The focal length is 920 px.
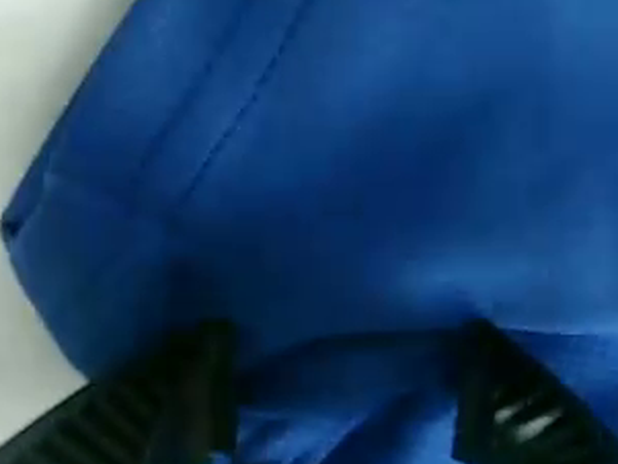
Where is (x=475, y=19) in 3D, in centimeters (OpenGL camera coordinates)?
(2.2, 2.9, -12.5)

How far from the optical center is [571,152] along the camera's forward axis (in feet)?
0.419

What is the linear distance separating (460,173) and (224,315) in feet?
0.130

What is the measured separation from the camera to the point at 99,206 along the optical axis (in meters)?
0.133

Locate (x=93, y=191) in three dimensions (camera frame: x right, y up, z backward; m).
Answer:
(-0.031, 0.006, -0.133)

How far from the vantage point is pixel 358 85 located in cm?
12.6

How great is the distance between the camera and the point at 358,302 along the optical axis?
0.438 feet

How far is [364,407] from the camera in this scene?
0.136 m

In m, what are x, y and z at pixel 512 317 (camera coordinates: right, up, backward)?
(0.029, -0.012, -0.133)

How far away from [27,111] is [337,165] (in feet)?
0.152

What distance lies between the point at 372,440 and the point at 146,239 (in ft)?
0.150

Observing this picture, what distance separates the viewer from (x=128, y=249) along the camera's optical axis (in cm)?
13.3

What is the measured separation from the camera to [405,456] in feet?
0.457

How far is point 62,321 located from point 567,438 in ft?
0.240

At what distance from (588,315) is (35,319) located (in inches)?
3.21

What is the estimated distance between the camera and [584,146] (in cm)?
12.8

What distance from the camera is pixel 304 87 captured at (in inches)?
4.95
